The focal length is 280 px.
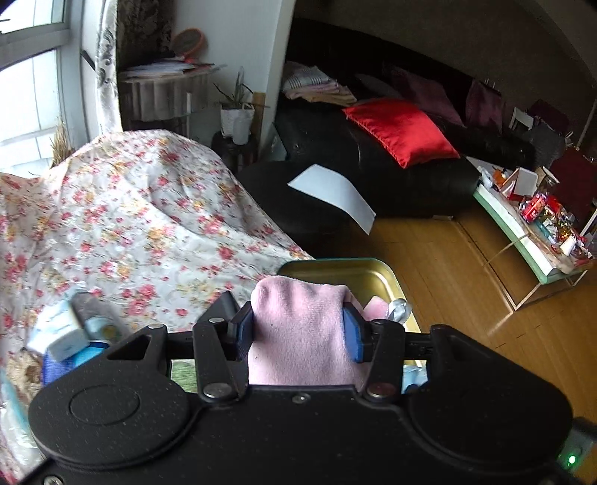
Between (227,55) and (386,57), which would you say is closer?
(227,55)

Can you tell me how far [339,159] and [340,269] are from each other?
58.3 cm

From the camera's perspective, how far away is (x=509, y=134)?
2150 mm

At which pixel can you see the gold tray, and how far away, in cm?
(358, 272), 46.1 cm

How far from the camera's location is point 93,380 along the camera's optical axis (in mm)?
50

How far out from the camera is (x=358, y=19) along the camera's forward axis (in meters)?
1.665

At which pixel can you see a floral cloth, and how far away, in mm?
(131,224), 417 mm

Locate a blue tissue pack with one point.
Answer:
(60, 366)

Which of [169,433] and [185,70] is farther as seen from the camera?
[185,70]

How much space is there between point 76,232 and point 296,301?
0.474 metres

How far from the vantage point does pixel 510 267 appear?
114.3 centimetres

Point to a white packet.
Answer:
(63,332)

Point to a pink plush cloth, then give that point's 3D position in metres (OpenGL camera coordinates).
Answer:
(299, 328), at (-0.001, -0.038, -0.120)

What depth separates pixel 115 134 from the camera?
2.008 ft

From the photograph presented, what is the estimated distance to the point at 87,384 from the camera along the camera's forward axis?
1.89 inches

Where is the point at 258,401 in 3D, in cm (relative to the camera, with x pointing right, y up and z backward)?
(-1.0, -3.6, -5.6)

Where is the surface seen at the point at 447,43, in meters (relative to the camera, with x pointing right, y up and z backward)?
(1.394, 1.894, -1.853)

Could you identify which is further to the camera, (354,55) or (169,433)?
(354,55)

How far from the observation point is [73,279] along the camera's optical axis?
1.040 ft

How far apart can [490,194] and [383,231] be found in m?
0.602

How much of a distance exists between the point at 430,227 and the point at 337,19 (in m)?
1.763

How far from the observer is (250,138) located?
1.033m
